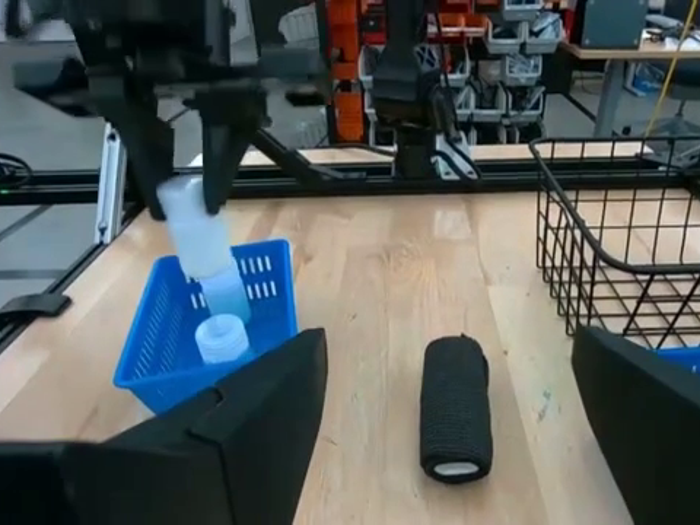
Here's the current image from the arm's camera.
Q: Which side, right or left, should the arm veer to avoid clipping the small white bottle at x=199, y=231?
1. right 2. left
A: 1
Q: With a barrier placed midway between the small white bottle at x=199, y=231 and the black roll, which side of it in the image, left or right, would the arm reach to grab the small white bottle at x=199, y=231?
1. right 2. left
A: 2
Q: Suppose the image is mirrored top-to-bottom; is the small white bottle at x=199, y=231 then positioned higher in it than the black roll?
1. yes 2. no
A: 2
